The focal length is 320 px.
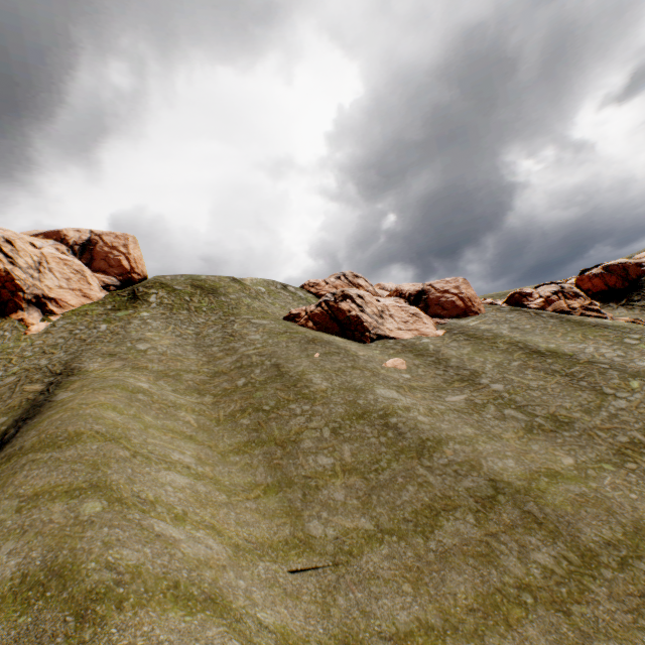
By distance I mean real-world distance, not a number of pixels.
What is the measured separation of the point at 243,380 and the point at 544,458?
63.6 feet

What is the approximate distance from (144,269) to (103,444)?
140 ft

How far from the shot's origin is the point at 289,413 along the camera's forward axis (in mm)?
20078

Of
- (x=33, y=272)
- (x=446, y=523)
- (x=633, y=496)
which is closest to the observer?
(x=446, y=523)

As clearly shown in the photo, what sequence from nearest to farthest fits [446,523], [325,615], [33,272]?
[325,615]
[446,523]
[33,272]

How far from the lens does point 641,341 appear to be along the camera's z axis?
28.0 m

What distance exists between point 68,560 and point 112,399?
407 inches

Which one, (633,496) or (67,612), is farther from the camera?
(633,496)

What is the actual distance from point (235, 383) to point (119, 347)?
12439 millimetres

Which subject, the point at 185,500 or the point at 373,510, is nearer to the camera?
the point at 185,500

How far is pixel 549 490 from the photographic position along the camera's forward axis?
14.4 metres

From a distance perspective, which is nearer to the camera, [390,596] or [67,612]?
[67,612]

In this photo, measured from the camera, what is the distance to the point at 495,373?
1004 inches

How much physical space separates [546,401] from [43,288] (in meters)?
50.0

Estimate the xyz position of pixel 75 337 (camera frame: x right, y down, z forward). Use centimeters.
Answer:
(-2394, 141, 3120)

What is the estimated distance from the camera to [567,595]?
1059 centimetres

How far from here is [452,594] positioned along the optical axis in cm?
1062

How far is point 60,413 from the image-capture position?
49.0ft

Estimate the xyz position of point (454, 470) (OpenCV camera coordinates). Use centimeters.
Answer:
(630, 707, 1545)

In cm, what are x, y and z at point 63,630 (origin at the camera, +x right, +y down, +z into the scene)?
(-541, 644, 675)

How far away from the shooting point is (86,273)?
41.4 metres

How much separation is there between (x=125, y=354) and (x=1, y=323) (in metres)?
16.7

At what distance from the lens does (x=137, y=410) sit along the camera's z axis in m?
16.9
